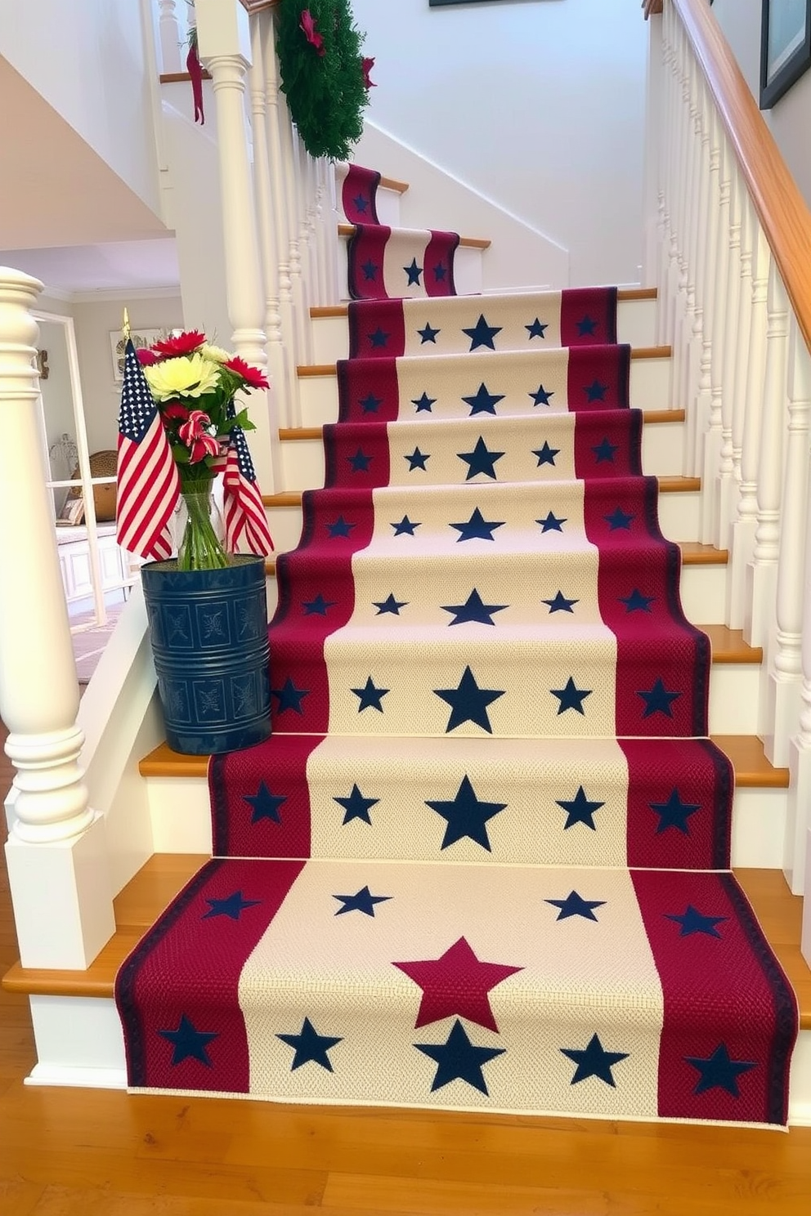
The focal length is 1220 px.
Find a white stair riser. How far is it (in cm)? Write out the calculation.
Pixel: (194, 821)
Endpoints: (151, 811), (783, 831)
Size in pixels = sqrt((783 - 151)^2 + (831 - 811)^2) = 632 px
True size: about 102.3 cm
Distance from the camera = focal length * true size / size in pixels = 1220 * 102.3 / 632 = 197.5 cm
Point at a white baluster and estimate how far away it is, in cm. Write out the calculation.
Pixel: (269, 231)
Endpoints: (254, 16), (280, 483)
Size in pixels = sqrt((280 - 254)^2 + (483 - 16)^2) = 468 px
True size: about 97.3 cm
Distance from the camera = focal length * true size / size in pixels = 1220 * 97.3 / 468 = 253.6 cm
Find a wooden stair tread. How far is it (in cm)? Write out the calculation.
Pixel: (732, 747)
Endpoints: (139, 766), (786, 771)
Size in pixels = sqrt((786 - 139)^2 + (771 - 766)^2) = 647 px
True size: about 103.7 cm
Distance from the camera = focal length * true size / size in pixels = 1220 * 103.7 / 647 = 195.5 cm
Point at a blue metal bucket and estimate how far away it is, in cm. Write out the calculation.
Pixel: (209, 654)
Endpoints: (202, 572), (221, 749)
Size in pixels = sqrt((221 - 202)^2 + (749 - 572)^2) = 178 px
True size: about 28.7 cm
Distance from the camera = focal length * true size / size in pixels = 1220 * 28.7 / 178 = 196.7 cm
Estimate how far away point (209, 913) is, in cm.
180.2
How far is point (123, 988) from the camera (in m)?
1.685
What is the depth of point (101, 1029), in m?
1.729
